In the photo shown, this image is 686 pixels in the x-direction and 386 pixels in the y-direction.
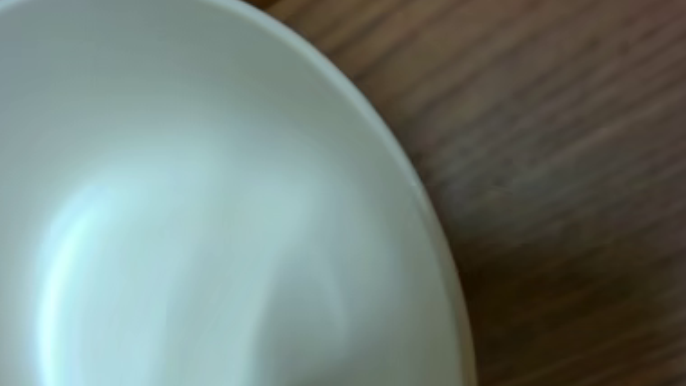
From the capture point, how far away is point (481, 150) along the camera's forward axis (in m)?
0.16

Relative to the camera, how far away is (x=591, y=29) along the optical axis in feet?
0.51

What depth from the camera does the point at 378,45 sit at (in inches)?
6.70

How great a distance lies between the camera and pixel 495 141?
0.521ft

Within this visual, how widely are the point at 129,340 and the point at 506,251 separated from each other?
0.11m

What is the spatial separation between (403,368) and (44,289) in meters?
0.11

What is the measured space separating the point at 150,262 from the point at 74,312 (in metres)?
0.03

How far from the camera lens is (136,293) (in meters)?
0.17

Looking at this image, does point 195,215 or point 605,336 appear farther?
point 195,215

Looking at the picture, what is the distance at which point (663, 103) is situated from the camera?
150 mm

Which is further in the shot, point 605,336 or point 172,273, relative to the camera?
point 172,273

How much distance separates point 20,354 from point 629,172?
17.9 cm

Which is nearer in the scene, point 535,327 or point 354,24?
point 535,327

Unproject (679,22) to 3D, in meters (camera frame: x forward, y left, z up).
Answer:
(0.152, -0.080, 0.041)

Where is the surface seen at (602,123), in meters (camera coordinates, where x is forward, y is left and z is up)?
(0.153, -0.063, 0.017)

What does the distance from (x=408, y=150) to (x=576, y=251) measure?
4.9 centimetres

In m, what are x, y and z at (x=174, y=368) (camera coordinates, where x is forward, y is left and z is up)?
(0.173, 0.052, -0.054)

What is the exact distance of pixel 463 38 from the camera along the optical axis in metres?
0.16

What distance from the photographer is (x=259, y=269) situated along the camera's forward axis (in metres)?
0.17

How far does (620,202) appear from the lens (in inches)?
5.89

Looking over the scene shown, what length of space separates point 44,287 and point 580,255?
6.04 inches
